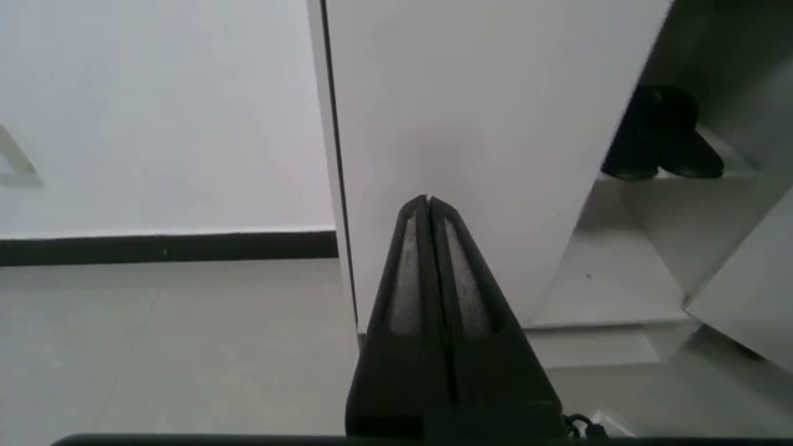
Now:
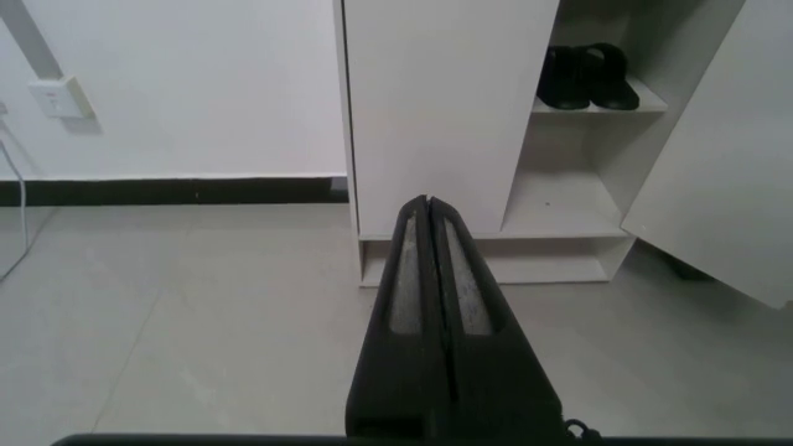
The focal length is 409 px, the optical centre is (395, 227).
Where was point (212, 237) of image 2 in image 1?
[182, 306]
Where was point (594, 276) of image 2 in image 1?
[643, 360]
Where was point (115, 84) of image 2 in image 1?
[53, 132]
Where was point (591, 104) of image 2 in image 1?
[660, 171]
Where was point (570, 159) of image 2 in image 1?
[610, 211]
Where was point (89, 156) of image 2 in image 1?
[32, 212]
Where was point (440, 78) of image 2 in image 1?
[465, 157]
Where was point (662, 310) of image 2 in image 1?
[731, 405]
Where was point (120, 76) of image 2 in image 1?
[58, 122]
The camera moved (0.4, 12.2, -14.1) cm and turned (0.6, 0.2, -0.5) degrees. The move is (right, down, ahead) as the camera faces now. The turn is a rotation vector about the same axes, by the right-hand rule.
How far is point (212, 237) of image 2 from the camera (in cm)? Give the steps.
In image 1: (182, 306)
Lens distortion: small
Without the rotation = (182, 306) rotated by (-0.6, -0.2, 0.5) degrees = (179, 309)
Disparity in y = 309 − 237 = 72 px
Pixels from centre = 309 − 227 = 82 px
Depth = (focal length × move down − pixels from centre × move ahead) ÷ disparity = (409 × 12.2 − 82 × (-14.1)) ÷ 72 = (4989.8 − (-1156.2)) ÷ 72 = 6146 ÷ 72 = 85.4 cm
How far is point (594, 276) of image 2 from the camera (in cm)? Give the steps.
In image 1: (643, 360)
Lens distortion: small
Without the rotation = (643, 360) rotated by (-0.6, -0.2, 0.5) degrees = (641, 367)
Disparity in y = 367 − 276 = 91 px
Pixels from centre = 367 − 227 = 140 px
Depth = (focal length × move down − pixels from centre × move ahead) ÷ disparity = (409 × 12.2 − 140 × (-14.1)) ÷ 91 = (4989.8 − (-1974)) ÷ 91 = 6963.8 ÷ 91 = 76.5 cm
